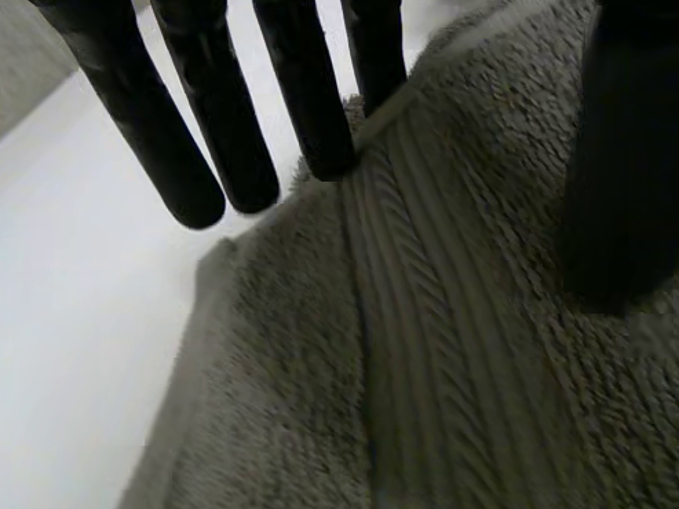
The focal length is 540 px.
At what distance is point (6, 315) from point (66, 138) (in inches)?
7.69

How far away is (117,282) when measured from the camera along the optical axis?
0.254 metres

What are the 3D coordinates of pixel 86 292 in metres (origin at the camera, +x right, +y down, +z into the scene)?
(-0.122, 0.018, 0.265)

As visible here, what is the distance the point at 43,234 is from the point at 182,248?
0.495ft

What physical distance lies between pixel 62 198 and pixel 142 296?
0.167 metres

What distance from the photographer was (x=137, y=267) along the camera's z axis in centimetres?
25.3

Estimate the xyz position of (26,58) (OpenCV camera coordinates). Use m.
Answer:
(-0.314, -0.198, 0.554)

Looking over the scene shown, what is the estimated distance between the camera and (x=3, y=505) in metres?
0.202

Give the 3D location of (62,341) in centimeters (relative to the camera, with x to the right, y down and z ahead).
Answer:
(-12.5, 4.0, 25.0)

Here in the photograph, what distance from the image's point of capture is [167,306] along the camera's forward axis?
220 millimetres

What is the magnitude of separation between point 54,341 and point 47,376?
0.020 metres

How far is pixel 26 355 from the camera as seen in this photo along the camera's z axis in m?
0.260

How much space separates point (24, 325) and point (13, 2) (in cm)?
41.2

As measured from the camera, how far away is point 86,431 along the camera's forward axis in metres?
0.202

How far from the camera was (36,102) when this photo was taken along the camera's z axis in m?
0.568

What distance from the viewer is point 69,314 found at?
0.261 metres

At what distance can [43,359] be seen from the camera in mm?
249
